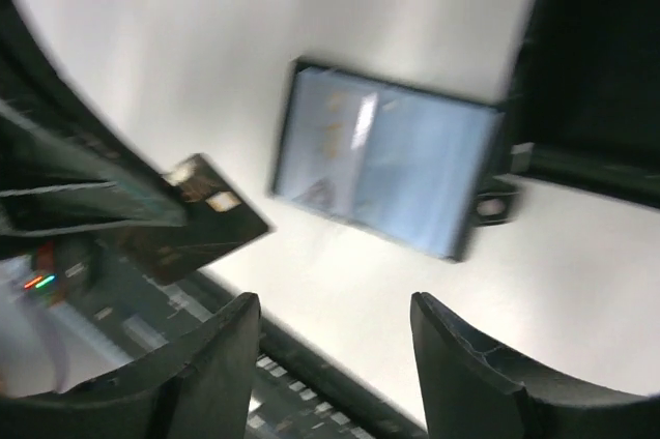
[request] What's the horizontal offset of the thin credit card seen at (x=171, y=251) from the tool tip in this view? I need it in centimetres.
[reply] Maybe 8.3 centimetres left.
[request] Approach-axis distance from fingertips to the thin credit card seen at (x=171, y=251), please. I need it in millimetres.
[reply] 61 millimetres from the fingertips.
